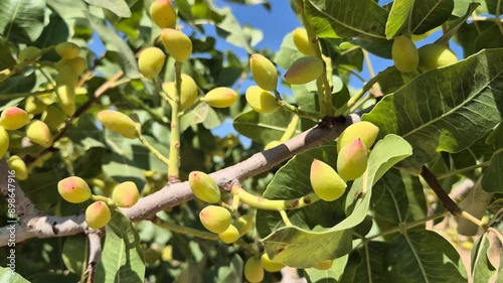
Query: In this picture, how far from the camera is the unripe pistachio seen at (358, 133) in inches? Return JSON.
Result: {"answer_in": 16.1}
Query: I'm trying to figure out how much farther back the spot at (57, 16) is than the spot at (319, 5). Any idea in inches? Return JSON.
Result: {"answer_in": 6.4}
Query: how far is the stem seen at (175, 129) from the twig seen at (441, 192) in real life
[inches] Return JSON.
Result: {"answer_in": 6.0}
Query: Depth reading at the twig seen at (441, 192) in inches? Return JSON.
Result: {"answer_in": 18.8}
